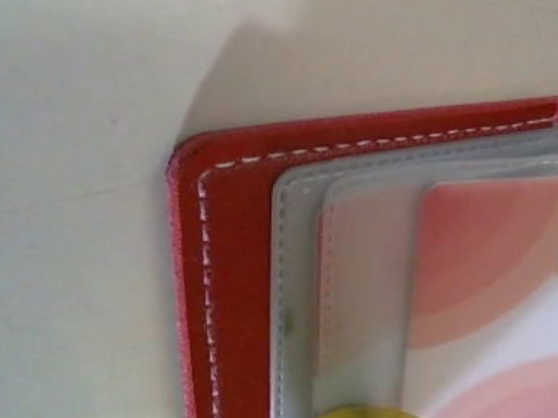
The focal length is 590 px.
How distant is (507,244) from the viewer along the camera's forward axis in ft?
0.267

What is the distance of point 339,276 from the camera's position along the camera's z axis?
0.075m

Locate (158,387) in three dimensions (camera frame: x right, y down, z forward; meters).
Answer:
(-0.016, 0.024, 0.080)

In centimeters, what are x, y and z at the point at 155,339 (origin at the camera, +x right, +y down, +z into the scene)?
(-1.5, 1.6, 7.6)

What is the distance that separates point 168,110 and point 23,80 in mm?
14

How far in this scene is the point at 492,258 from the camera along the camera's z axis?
0.081 m

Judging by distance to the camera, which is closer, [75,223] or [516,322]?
[75,223]

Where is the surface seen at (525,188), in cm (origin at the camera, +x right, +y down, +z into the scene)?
(3.4, -0.3, 7.8)

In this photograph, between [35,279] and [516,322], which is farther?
[516,322]

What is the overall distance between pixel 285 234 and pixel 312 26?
24 mm

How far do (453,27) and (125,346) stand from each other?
2.27 inches

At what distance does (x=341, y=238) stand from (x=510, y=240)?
2.7 centimetres

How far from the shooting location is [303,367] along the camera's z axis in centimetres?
8.0

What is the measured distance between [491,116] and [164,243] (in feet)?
0.155

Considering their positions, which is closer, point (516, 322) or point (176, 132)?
point (176, 132)

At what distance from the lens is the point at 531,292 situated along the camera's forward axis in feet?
0.285

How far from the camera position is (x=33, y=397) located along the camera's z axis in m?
0.073

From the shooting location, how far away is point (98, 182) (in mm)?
64

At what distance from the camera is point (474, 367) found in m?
0.090

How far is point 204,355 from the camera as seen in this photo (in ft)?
0.246

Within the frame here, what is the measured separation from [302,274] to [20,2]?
0.041 metres
